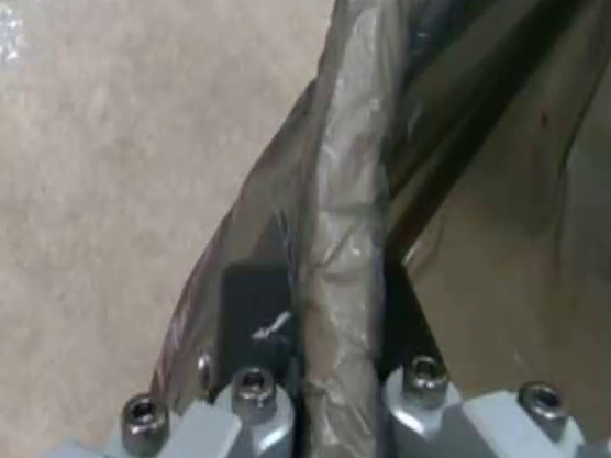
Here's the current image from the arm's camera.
Depth-wise, of the spot at pixel <301, 20> and the spot at pixel <144, 263>, the nearer is the spot at pixel <144, 263>.
From the spot at pixel <212, 130> to the spot at pixel <144, 263> it is 9.5 centimeters.
A string stretched from the spot at pixel <320, 8> to the spot at pixel <518, 360> would measure 30.4 centimeters.
For the spot at pixel <320, 8> versus the spot at pixel <212, 130>, the deeper object is the spot at pixel <320, 8>.
The z-distance from the camera to the spot at pixel <518, 360> is 24.5 centimeters.
In camera coordinates, the spot at pixel <274, 23> has a depth of 44.1 centimeters.
In the real scene, the spot at pixel <301, 20> and the spot at pixel <91, 382> are separated by 28.3 centimeters, point to point.
